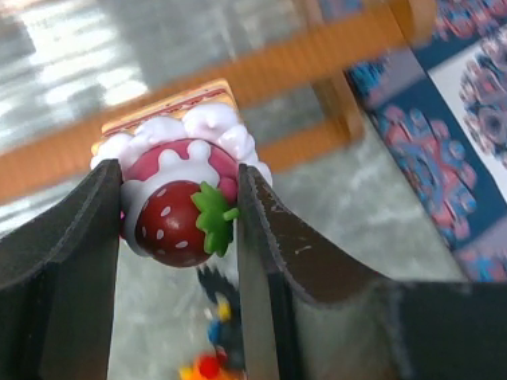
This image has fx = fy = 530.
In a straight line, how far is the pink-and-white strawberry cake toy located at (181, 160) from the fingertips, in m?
Approximately 0.007 m

